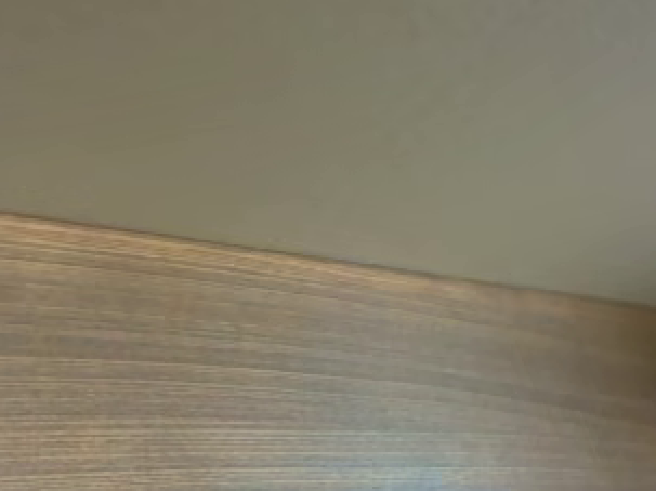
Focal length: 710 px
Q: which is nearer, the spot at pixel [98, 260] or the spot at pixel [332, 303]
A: spot at pixel [98, 260]
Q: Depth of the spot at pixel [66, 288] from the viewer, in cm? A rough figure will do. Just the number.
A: 44
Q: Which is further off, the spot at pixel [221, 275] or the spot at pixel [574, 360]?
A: spot at pixel [574, 360]
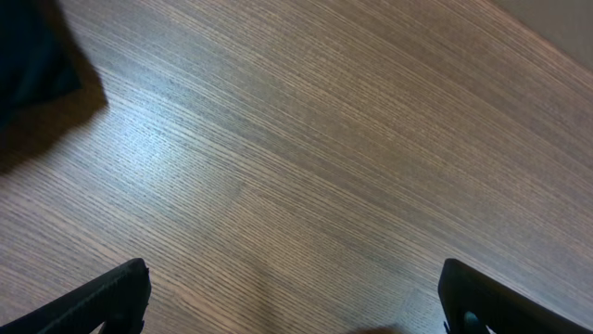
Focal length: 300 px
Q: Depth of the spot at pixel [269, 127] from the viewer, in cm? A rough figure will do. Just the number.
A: 25
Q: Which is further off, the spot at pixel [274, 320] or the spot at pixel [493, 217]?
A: spot at pixel [493, 217]
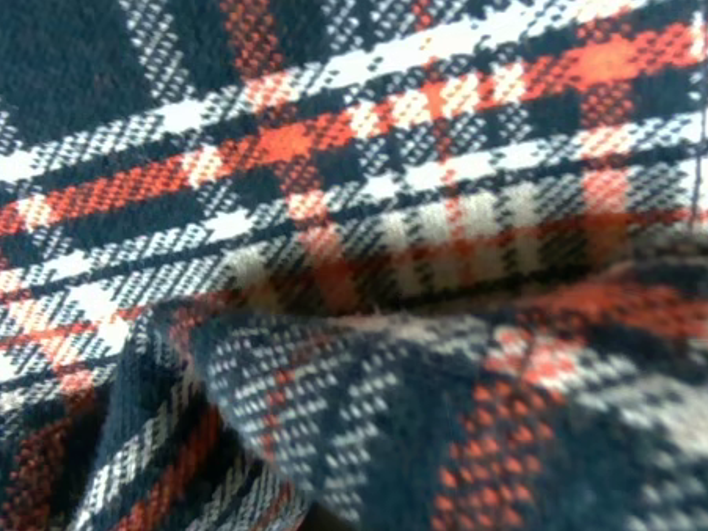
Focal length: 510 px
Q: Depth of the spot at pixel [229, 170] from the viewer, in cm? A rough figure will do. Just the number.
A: 8
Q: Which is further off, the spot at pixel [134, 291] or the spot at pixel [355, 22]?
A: spot at pixel [134, 291]
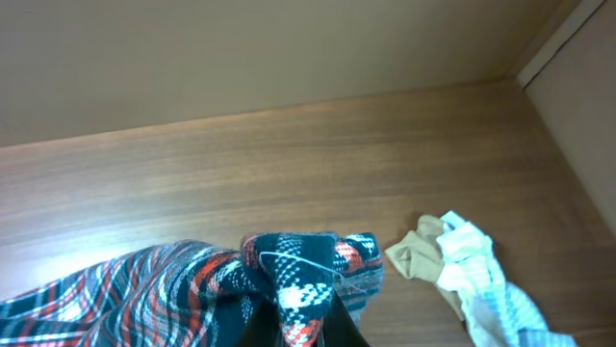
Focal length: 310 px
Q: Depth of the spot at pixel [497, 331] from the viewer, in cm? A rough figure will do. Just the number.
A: 46
